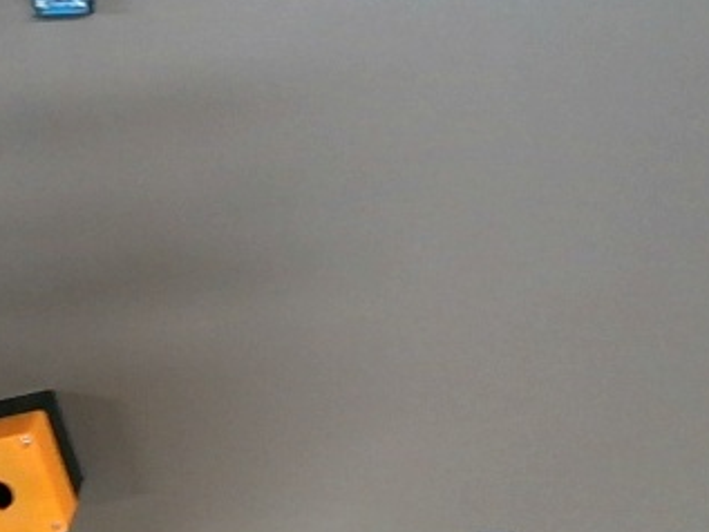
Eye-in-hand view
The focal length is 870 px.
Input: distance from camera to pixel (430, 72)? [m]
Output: Its depth is about 0.556 m.
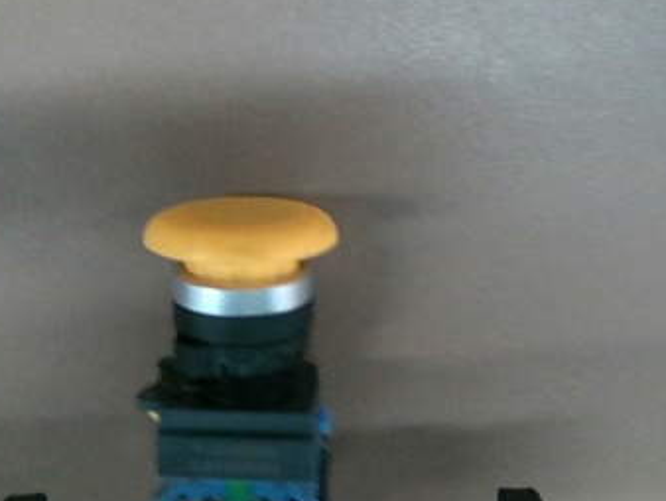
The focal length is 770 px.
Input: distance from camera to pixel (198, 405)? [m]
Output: Its depth is about 0.158 m.
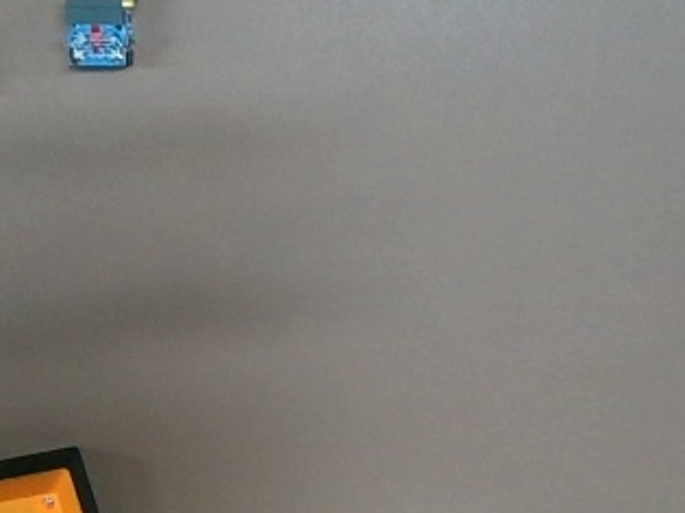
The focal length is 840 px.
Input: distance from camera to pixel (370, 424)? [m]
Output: Its depth is about 0.584 m.
